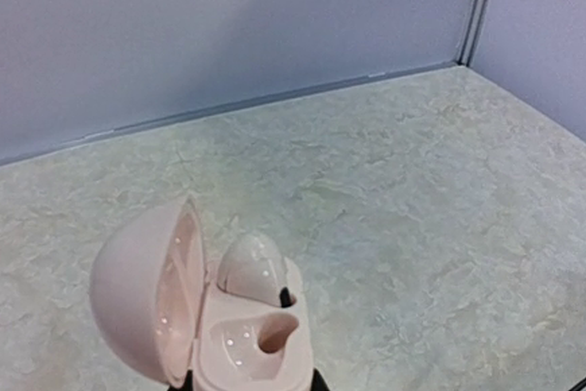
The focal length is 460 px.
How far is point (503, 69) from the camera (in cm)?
89.2
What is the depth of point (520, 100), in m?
0.80
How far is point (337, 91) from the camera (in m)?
0.76
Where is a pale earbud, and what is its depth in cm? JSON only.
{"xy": [251, 273], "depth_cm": 8.7}
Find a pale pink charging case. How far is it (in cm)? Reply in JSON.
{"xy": [163, 314], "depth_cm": 6.8}
